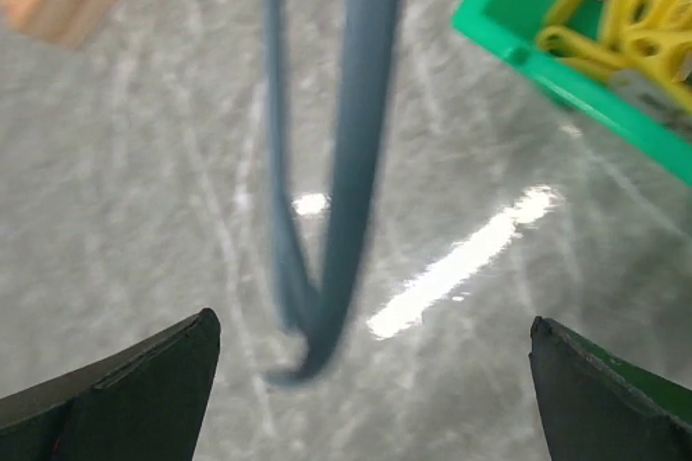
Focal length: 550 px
Is the green tray at (x=585, y=87) on the left or right of the gripper as seen in the photo? Right.
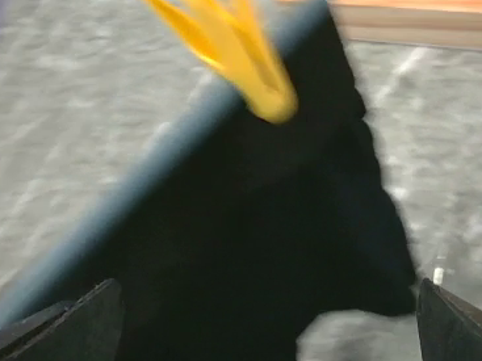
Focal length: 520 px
Is the underwear at (x=237, y=264) on the left or right of the gripper as seen in the photo? Left.
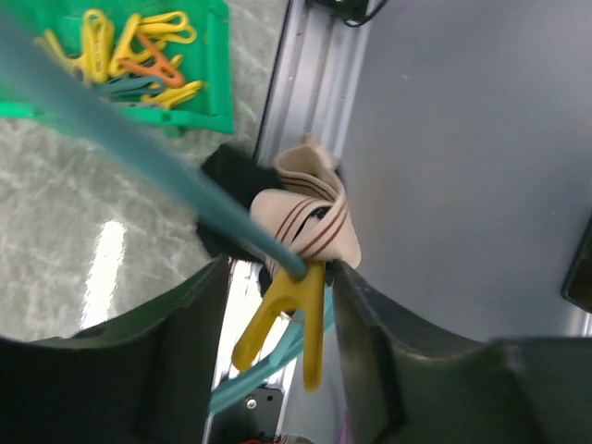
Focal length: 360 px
Is the beige striped waistband at (x=310, y=213) on the left or right of the gripper as seen in the photo? Right.
